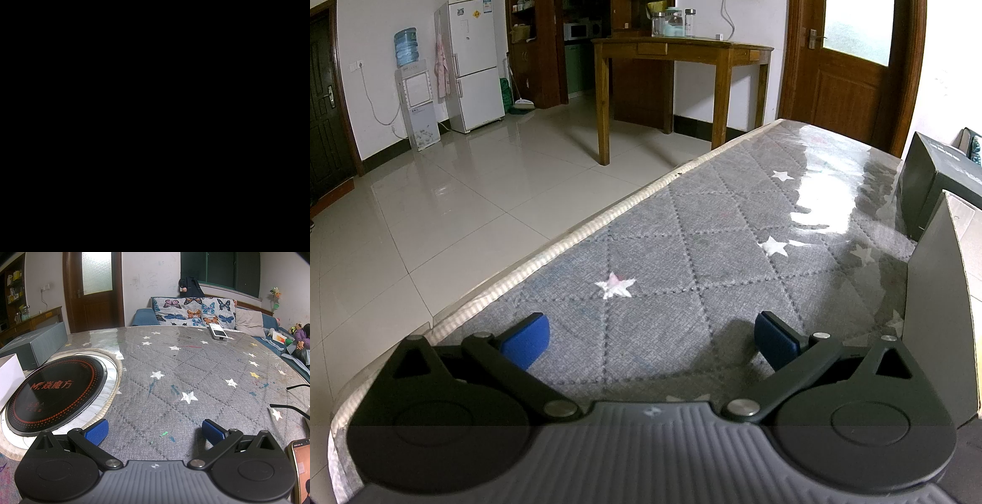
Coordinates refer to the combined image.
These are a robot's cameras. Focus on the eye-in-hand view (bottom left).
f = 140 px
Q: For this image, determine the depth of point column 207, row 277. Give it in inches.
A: ~79.7 inches
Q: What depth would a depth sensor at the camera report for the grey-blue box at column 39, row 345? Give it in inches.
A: ~10.5 inches
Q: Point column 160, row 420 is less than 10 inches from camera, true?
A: yes
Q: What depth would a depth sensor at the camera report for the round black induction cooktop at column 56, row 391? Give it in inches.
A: ~8.2 inches
